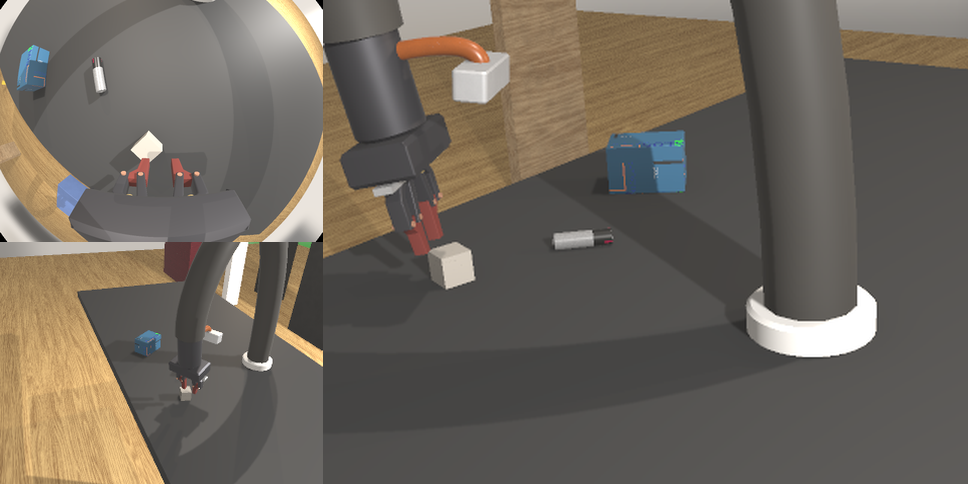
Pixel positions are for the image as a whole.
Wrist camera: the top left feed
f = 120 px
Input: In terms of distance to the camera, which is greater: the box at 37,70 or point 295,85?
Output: point 295,85
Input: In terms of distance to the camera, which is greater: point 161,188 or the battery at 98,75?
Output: point 161,188
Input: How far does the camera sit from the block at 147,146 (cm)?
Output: 13.6 centimeters
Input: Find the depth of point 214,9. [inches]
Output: 5.3 inches
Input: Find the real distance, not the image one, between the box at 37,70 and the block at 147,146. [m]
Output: 0.239 meters
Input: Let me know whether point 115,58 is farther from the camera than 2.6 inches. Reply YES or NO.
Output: YES
